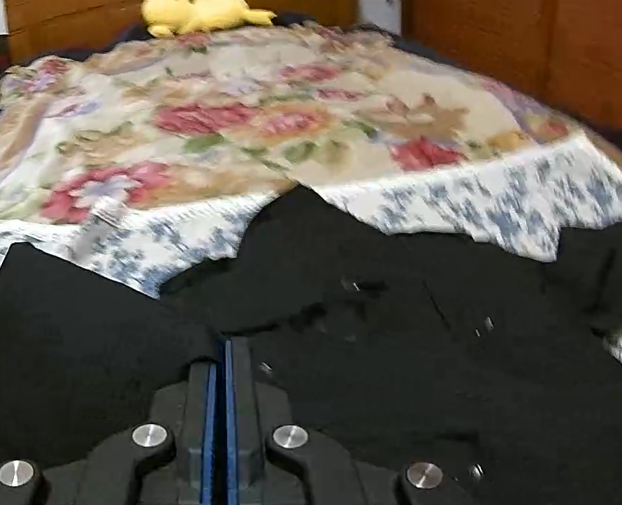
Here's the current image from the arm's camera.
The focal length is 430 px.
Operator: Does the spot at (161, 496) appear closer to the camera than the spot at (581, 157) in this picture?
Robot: Yes.
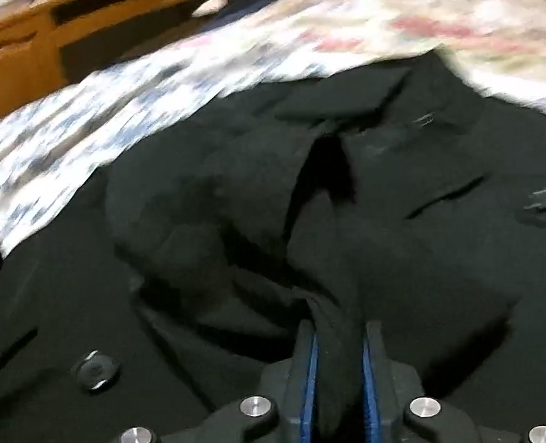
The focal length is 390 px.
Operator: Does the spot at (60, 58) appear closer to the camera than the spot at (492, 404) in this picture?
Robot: No.
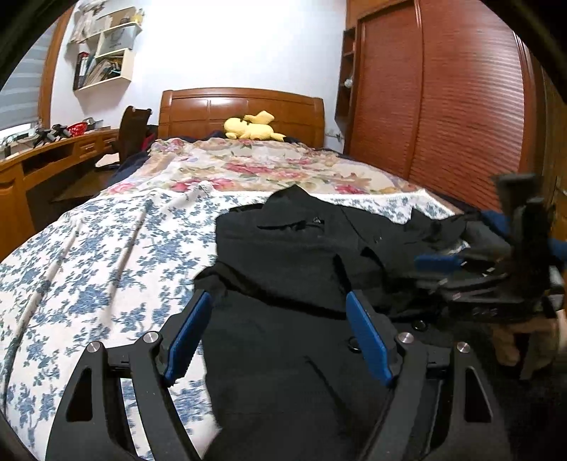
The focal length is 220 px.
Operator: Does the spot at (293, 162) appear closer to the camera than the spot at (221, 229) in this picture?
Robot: No.
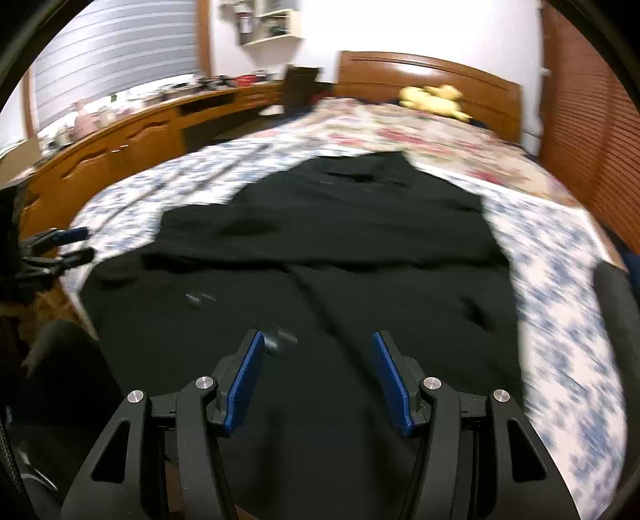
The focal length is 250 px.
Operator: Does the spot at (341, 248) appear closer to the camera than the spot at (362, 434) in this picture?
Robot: No.
